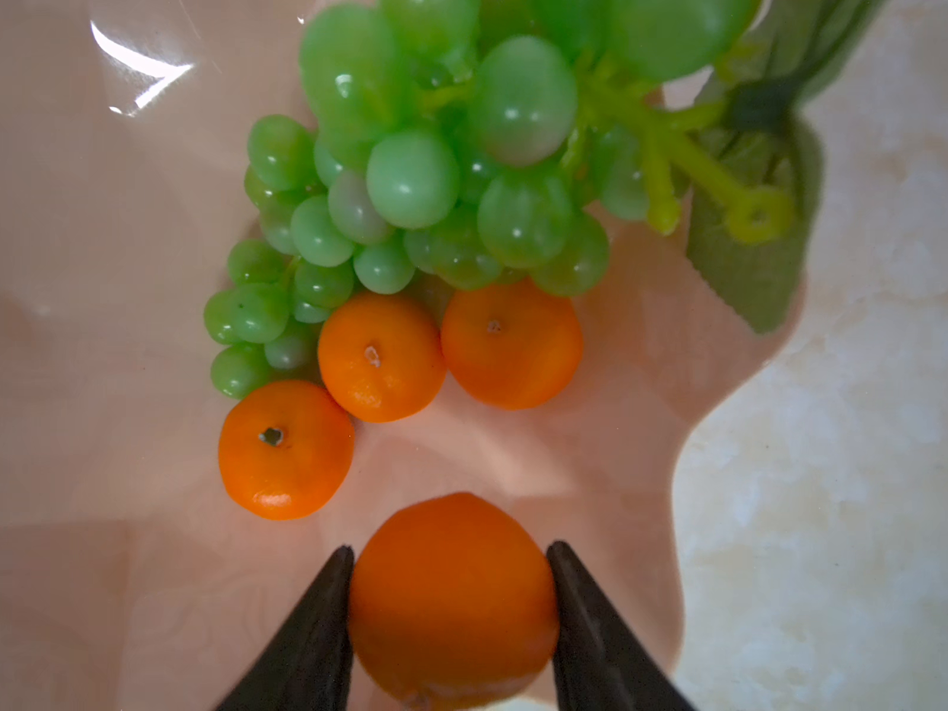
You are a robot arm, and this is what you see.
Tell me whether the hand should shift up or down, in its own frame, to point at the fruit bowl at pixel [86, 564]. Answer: Shift down.
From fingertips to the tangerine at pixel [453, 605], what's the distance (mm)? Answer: It measures 24 mm.
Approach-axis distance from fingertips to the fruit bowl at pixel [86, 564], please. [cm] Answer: Looks like 1.7 cm.
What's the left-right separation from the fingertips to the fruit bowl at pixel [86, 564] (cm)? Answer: My estimate is 11.2 cm left.
